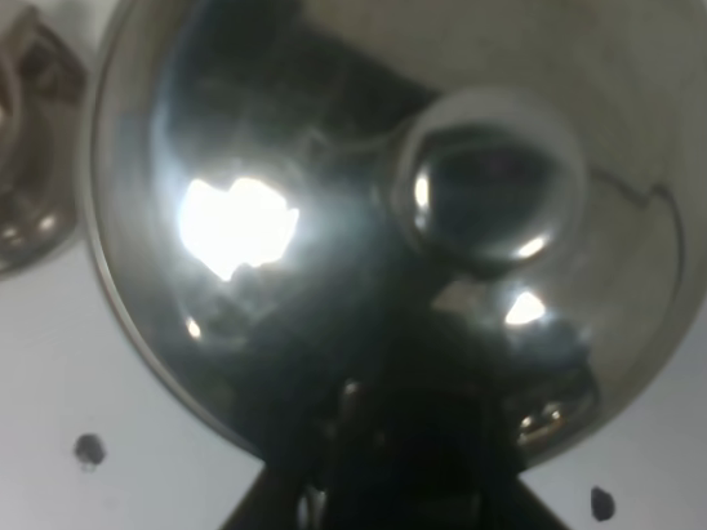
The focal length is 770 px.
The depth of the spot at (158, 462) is 245 millimetres.
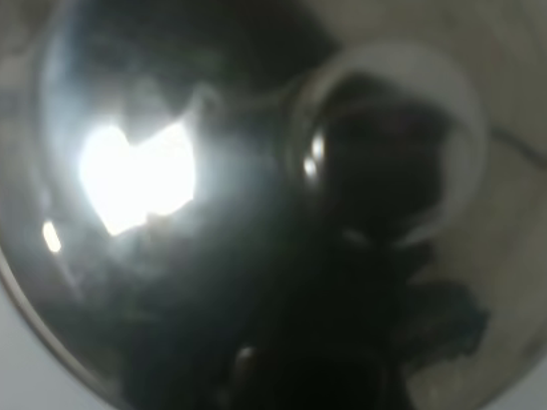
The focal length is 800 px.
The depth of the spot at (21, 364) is 239 millimetres.
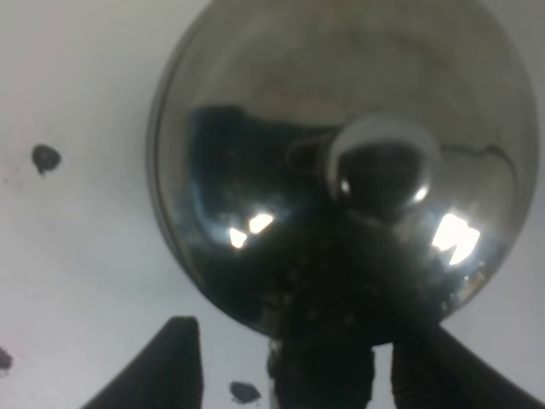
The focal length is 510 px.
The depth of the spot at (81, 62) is 173 millimetres.
